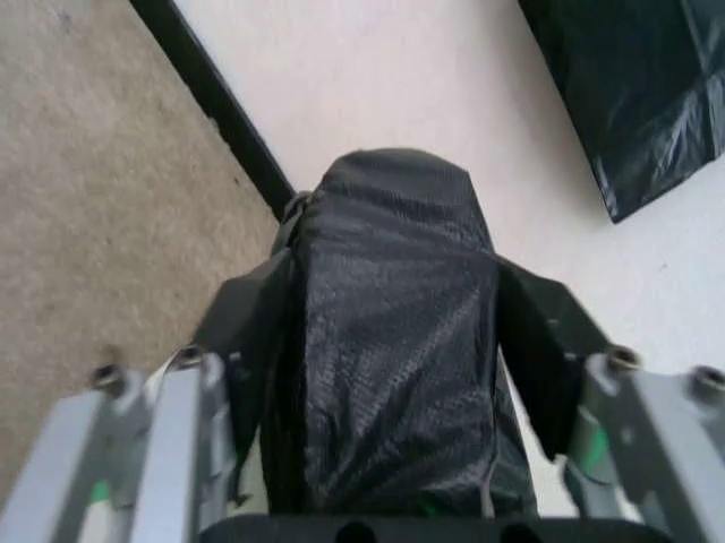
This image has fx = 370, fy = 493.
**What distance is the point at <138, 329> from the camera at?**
Approx. 36.8 centimeters.

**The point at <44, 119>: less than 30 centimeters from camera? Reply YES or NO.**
NO.

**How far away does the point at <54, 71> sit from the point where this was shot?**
Approx. 39.1 centimeters.

